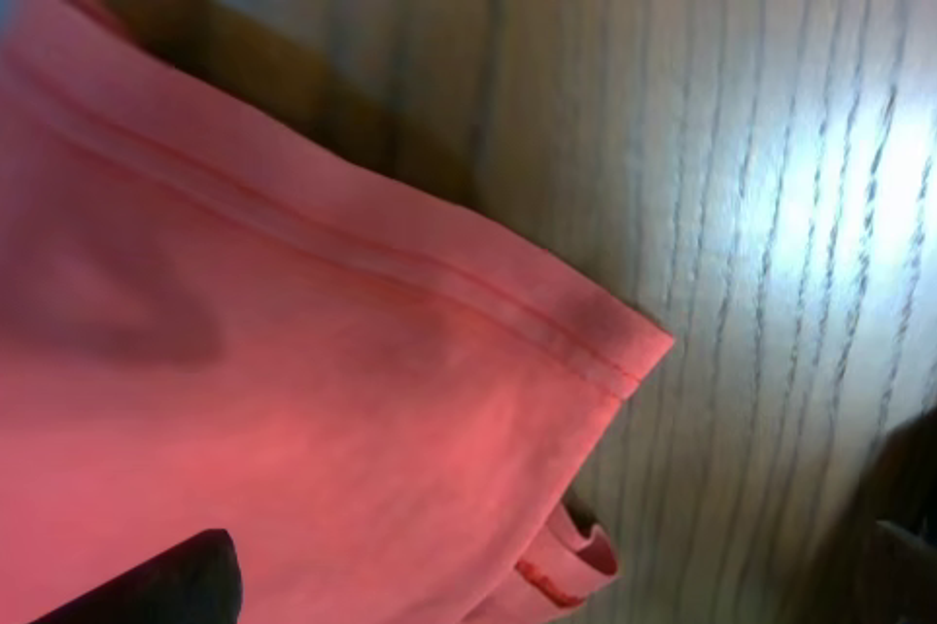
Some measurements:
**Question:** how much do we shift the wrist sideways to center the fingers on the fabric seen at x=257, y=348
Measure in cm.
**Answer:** Left 6.3 cm

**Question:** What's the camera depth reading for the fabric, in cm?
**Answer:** About 14.0 cm

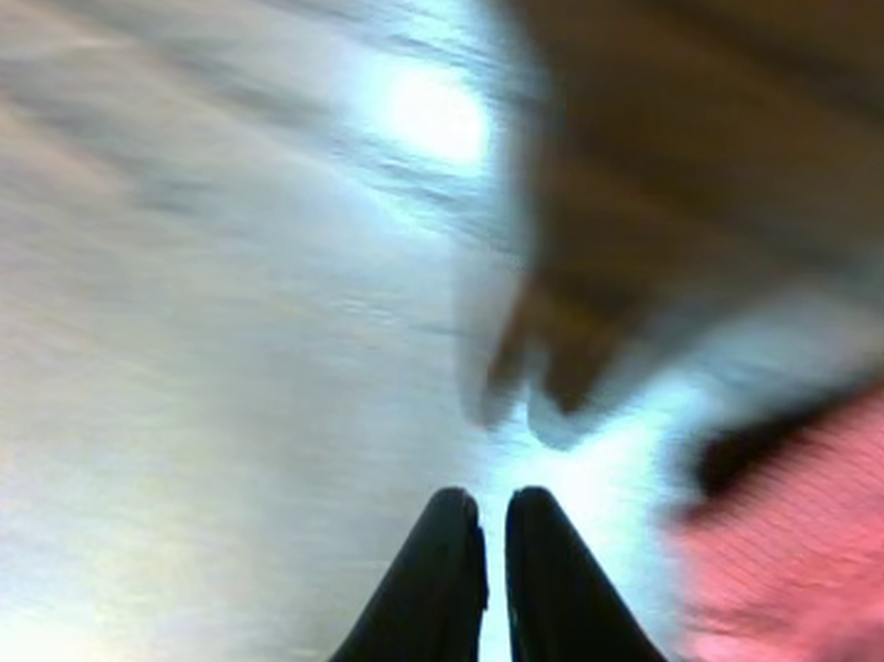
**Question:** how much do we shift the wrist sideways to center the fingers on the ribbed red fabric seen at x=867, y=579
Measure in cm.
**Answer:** Right 4.8 cm

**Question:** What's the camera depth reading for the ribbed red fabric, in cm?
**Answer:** About 9.9 cm

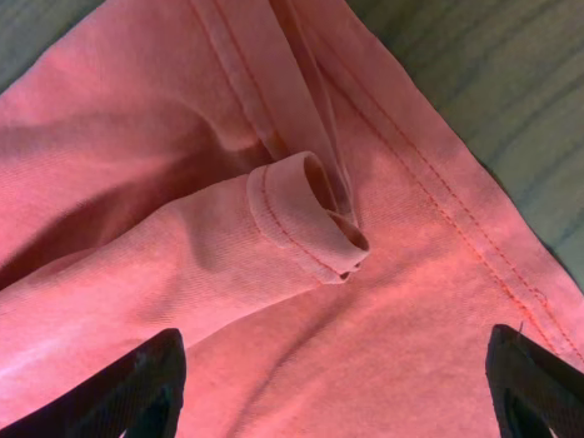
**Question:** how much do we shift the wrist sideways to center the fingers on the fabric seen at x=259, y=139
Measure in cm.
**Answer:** Left 2.2 cm

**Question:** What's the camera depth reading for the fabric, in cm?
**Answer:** About 12.3 cm

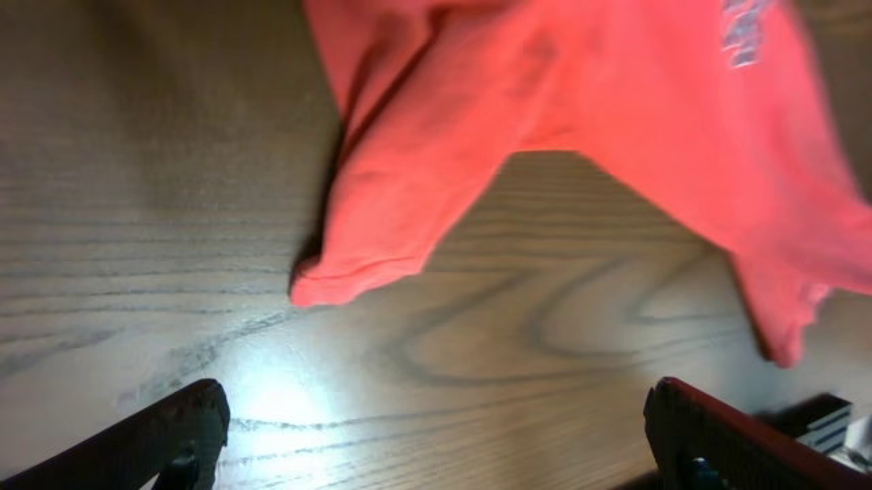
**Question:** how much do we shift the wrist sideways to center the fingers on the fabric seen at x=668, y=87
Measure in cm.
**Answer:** Right 15.5 cm

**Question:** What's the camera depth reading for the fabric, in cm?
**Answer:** About 29.6 cm

